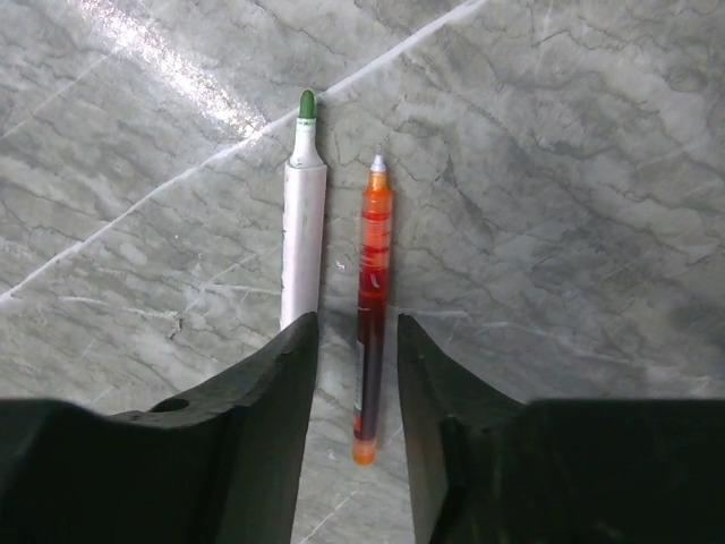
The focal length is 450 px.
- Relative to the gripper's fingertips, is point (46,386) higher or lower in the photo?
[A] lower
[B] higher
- [A]
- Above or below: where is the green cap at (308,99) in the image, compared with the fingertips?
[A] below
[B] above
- [B]
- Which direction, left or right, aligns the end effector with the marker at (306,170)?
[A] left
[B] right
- [A]
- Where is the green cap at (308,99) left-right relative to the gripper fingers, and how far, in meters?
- 0.013m to the left
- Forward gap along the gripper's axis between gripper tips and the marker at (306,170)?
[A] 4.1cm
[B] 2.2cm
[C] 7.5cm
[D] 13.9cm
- [B]
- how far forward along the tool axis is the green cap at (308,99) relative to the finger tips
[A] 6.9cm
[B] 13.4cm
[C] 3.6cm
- [C]
